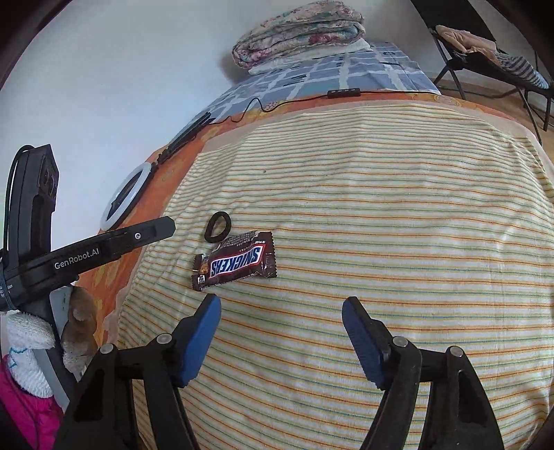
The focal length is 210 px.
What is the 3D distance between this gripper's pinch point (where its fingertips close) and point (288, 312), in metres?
0.030

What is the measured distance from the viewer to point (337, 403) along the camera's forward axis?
4.11 inches

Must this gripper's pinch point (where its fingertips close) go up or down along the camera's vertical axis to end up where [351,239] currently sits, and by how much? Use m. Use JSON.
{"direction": "up", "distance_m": 0.037}

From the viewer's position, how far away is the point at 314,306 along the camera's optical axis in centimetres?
14.8

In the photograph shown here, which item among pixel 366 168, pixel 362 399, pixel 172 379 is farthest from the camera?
pixel 366 168

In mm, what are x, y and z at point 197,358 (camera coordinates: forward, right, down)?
(75, -34, 49)

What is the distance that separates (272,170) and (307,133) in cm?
8.0

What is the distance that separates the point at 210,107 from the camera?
84.2 centimetres

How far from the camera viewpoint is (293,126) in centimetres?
28.3

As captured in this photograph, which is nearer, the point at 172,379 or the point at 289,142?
the point at 172,379

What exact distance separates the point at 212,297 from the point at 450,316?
0.502 ft

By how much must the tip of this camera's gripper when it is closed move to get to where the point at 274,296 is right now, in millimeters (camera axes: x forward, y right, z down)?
(35, -4, 8)

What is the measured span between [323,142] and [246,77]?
1.291m

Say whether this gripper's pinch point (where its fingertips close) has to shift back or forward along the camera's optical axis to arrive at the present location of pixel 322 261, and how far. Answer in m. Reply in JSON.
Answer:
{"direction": "forward", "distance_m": 0.035}

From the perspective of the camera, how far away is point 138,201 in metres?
0.453

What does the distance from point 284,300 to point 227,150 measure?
0.270m

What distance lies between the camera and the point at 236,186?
0.257 metres

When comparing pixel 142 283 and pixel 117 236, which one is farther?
pixel 142 283

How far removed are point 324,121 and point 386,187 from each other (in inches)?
6.03

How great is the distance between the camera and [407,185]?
166 mm

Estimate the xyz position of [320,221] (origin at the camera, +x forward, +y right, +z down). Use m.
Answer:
(0.184, 0.037, -0.017)

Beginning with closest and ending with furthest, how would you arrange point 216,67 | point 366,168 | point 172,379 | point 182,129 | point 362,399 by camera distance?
point 172,379, point 362,399, point 366,168, point 182,129, point 216,67

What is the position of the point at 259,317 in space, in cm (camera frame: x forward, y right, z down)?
(15.9, -1.5, 6.1)

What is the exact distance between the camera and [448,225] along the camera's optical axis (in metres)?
0.132

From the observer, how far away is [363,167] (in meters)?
0.196

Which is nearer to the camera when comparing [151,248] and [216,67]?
[151,248]
